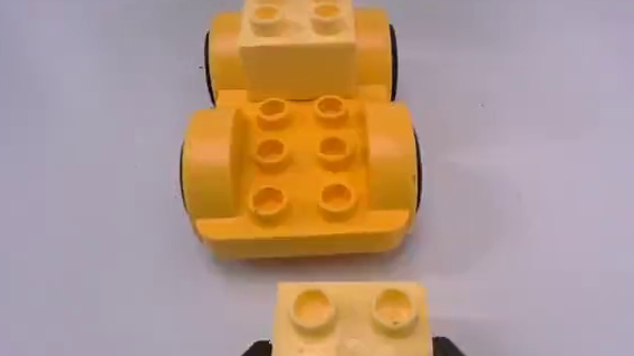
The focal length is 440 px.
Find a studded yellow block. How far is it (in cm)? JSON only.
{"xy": [313, 176], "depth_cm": 11.2}
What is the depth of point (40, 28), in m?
0.190
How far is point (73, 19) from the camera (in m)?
0.194
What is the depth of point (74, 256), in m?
0.121
